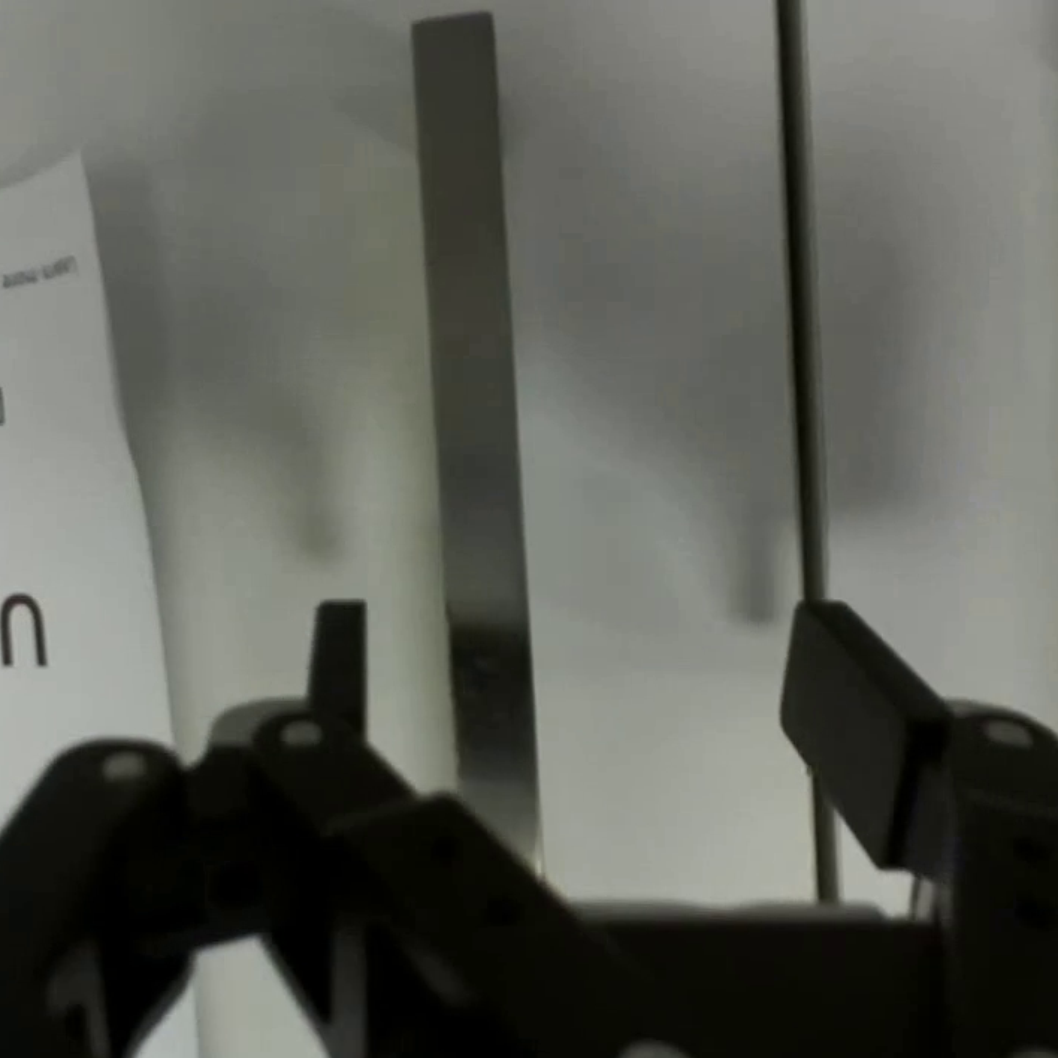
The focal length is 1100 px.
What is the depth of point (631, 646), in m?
0.191
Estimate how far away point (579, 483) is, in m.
0.190
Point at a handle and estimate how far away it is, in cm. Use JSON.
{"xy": [475, 374], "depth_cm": 16.9}
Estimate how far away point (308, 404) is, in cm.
19.4
